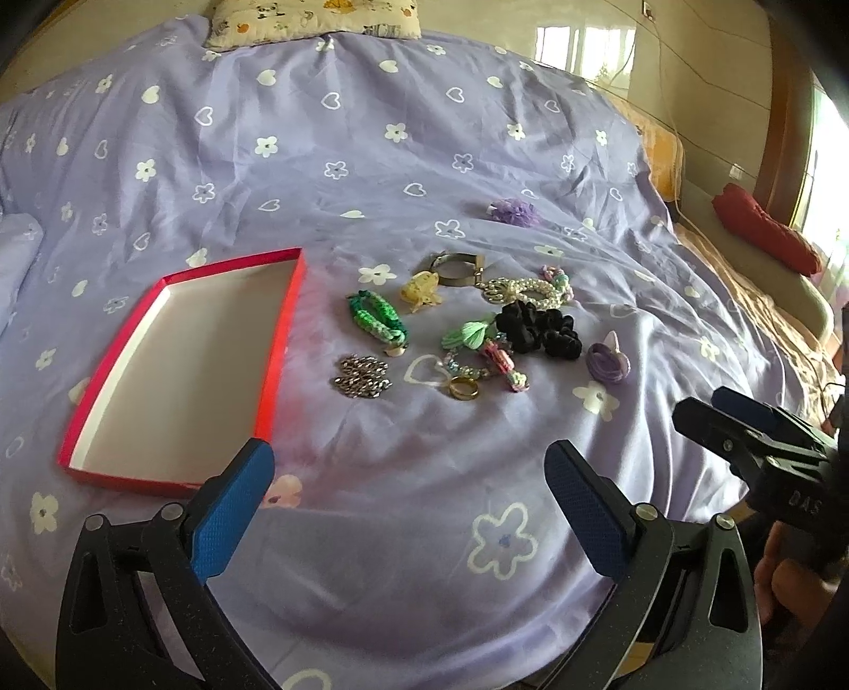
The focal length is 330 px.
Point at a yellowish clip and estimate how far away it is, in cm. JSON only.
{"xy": [421, 291], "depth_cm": 30.7}
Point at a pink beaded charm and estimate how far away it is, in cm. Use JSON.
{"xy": [504, 361], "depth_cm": 25.0}
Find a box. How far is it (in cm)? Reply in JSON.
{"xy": [133, 441], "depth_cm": 19.5}
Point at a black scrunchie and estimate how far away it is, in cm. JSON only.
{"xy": [539, 328], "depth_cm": 29.0}
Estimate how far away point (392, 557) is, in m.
0.133
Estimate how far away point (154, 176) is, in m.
0.394
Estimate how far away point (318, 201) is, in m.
0.472
